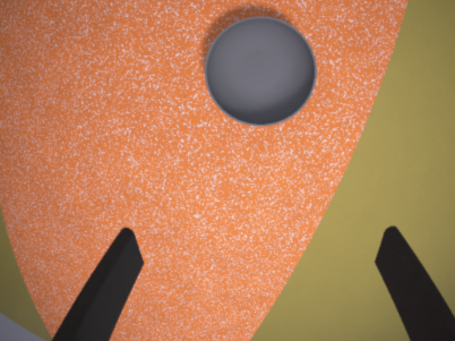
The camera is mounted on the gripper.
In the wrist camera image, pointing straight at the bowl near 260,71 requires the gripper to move up.
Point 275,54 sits 0.332 meters from the gripper's fingertips.
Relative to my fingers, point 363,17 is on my right.
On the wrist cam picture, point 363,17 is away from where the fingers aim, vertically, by 0.138 meters up.
